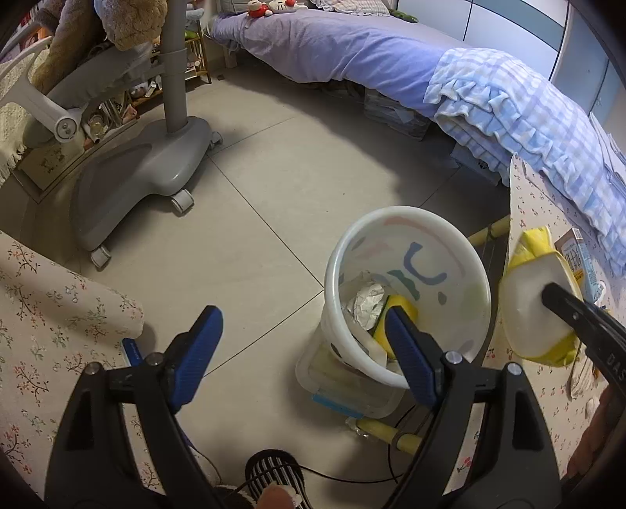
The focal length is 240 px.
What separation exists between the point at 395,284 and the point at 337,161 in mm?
488

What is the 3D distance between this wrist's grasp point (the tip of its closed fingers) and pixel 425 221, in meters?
0.192

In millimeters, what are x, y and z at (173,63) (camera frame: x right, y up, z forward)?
(-365, 513, 454)

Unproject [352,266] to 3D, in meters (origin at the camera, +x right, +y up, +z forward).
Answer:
(0.068, -0.028, 0.330)

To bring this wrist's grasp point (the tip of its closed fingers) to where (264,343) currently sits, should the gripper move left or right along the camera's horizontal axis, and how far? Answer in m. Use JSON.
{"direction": "left", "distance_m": 0.080}

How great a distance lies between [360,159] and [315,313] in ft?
1.673

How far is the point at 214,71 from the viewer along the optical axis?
1.197 meters

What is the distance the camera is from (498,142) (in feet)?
1.158

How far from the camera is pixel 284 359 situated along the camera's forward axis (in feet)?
1.480

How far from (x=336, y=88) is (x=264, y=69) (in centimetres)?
56.7

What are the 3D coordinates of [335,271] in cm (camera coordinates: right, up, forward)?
(2.7, -2.2, 20.6)

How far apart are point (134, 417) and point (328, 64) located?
108.3 centimetres

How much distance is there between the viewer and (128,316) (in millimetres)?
332

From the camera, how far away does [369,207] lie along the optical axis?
2.097 feet

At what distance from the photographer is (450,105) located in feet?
1.240

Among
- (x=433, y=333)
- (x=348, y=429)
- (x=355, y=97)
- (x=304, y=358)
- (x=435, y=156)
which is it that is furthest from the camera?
(x=355, y=97)

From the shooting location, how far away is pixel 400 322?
9.6 centimetres

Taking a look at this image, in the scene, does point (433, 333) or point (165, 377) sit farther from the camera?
point (433, 333)

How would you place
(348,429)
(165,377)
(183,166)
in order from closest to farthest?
(165,377)
(348,429)
(183,166)

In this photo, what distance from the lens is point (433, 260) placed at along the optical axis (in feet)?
0.936

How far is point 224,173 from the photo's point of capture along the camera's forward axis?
0.702m

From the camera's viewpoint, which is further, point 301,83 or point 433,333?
point 301,83

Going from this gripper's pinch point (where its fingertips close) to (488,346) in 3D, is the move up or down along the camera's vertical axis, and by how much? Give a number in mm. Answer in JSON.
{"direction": "down", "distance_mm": 68}

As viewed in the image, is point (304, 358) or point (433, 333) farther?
point (304, 358)

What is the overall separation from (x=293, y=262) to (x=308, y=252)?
4.3 cm

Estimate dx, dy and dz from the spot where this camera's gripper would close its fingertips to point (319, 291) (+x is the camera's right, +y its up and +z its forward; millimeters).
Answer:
(34, -65, 394)

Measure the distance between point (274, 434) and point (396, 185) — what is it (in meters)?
0.730
